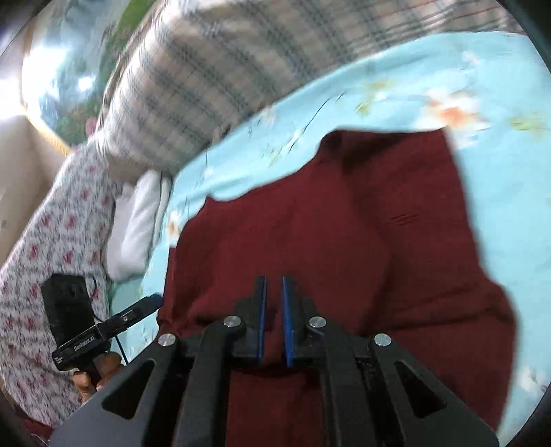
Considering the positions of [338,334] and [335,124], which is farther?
[335,124]

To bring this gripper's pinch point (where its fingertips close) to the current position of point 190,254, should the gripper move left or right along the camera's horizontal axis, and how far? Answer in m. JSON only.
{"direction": "left", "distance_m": 0.114}

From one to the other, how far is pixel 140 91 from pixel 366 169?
520 mm

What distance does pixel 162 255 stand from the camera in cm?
46.8

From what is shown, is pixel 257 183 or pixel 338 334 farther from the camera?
pixel 257 183

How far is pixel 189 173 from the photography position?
0.53 meters

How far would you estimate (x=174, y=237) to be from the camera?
0.47 metres

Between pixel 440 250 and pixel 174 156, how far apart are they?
61.8cm

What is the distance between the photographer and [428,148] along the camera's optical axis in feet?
0.51

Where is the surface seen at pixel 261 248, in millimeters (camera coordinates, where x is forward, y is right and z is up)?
(222, -12, -23)

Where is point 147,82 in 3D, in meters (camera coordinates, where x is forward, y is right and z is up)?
(0.336, -0.287, 0.332)

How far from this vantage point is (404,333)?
0.376ft

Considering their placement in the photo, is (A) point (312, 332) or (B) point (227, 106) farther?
(B) point (227, 106)

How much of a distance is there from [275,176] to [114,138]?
1.936ft

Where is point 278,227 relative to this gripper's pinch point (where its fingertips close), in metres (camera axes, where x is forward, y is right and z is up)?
(0.097, 0.005, 0.036)

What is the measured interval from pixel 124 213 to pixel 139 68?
525 millimetres

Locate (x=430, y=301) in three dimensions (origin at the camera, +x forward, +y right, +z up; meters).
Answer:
(0.111, 0.111, -0.052)

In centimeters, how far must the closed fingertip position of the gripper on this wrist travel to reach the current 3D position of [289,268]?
5.5

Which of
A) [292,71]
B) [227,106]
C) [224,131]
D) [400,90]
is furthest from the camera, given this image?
[224,131]

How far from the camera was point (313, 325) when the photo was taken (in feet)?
0.25

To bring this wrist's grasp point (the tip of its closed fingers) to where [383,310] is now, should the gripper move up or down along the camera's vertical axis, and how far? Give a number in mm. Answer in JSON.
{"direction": "down", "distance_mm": 24}

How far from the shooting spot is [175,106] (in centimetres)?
39.7

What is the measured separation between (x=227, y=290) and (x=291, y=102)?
0.33 meters

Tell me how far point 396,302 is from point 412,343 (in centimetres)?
3.4

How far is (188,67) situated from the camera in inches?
12.32

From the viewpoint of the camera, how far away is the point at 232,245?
10.01 inches

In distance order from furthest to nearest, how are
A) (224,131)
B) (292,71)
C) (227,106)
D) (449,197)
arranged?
(224,131) → (227,106) → (292,71) → (449,197)
